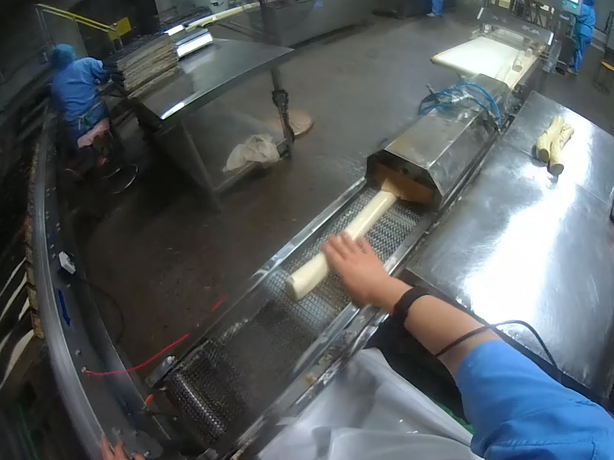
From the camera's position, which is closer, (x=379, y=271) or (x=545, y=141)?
(x=379, y=271)

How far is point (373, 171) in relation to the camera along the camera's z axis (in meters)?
0.723

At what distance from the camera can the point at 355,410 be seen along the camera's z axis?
54.5 centimetres

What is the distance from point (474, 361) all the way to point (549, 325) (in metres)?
0.383

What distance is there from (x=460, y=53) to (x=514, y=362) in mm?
1512

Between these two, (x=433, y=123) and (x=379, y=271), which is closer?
(x=379, y=271)

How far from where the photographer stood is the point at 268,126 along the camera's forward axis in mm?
2029

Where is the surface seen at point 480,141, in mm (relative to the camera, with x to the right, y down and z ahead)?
(477, -247, 693)

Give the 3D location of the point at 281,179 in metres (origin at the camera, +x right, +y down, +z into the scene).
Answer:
(-0.166, -0.318, 1.873)

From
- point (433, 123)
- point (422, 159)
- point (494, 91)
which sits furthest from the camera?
point (494, 91)

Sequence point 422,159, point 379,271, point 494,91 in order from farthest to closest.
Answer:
point 494,91
point 422,159
point 379,271

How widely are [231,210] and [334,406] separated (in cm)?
141.1

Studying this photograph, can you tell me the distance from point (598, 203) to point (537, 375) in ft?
2.710

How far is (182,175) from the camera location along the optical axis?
1.875 m

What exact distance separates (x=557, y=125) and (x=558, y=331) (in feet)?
2.656

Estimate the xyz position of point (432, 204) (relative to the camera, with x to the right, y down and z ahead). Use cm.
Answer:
(28.9, -5.9, 64.0)

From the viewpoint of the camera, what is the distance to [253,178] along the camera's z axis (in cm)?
180.8

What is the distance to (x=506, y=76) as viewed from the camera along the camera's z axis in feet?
3.340

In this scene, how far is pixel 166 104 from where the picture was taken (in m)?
1.246

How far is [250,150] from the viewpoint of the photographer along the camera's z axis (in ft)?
5.940

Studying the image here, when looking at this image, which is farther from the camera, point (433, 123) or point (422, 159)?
point (433, 123)

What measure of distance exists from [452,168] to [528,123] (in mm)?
597

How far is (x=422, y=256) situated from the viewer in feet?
1.975
